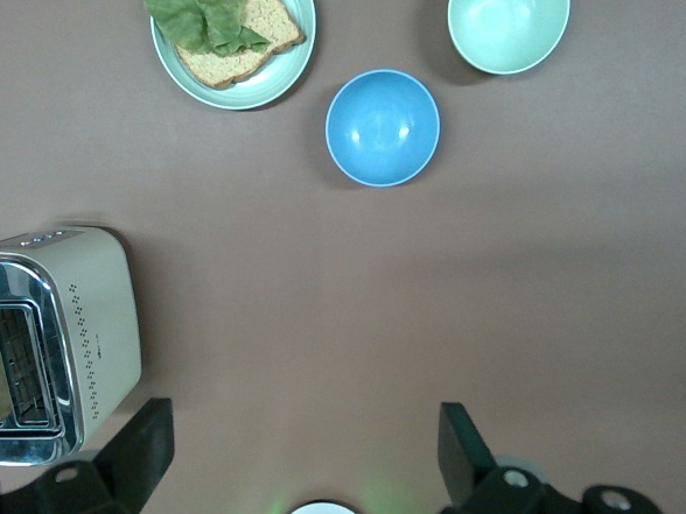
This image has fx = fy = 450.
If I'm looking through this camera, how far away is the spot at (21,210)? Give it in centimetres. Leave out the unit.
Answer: 61.2
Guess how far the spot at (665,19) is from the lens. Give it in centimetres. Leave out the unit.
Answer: 55.3
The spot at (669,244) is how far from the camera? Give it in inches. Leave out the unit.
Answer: 24.4
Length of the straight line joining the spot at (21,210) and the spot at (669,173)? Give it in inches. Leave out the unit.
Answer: 34.5
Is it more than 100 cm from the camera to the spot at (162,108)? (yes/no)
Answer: No.
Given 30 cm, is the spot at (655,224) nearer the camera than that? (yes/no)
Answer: No.
